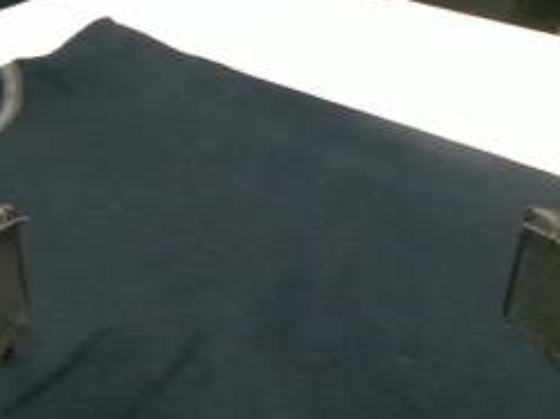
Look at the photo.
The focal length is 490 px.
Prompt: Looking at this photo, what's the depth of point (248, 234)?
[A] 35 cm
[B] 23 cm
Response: [B] 23 cm

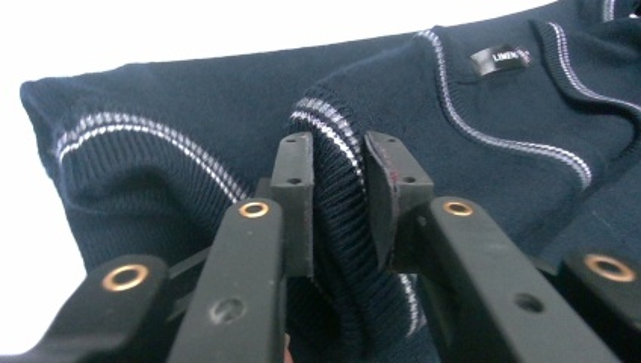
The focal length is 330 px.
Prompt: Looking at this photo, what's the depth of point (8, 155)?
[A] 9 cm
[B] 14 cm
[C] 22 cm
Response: [B] 14 cm

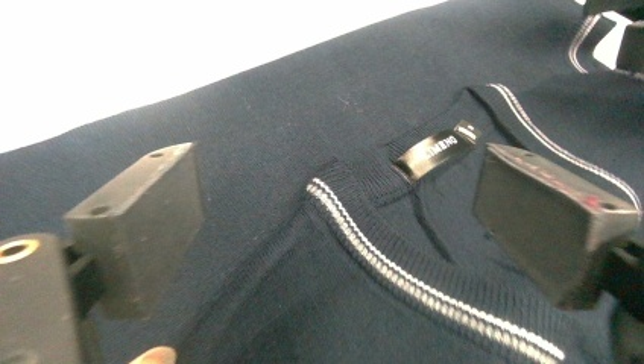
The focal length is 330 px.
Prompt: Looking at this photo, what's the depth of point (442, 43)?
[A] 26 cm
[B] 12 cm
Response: [A] 26 cm

